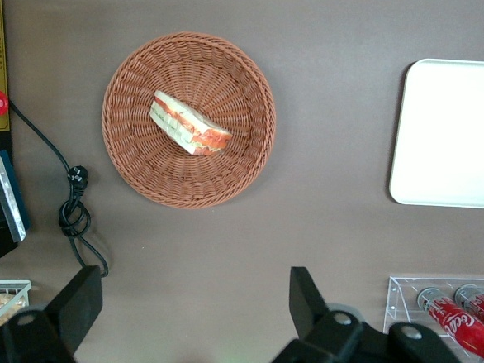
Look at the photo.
### Quick one: gripper-relative move to the sandwich, all three components, in cm?
left by 3.7, up by 6.6 and forward by 33.4

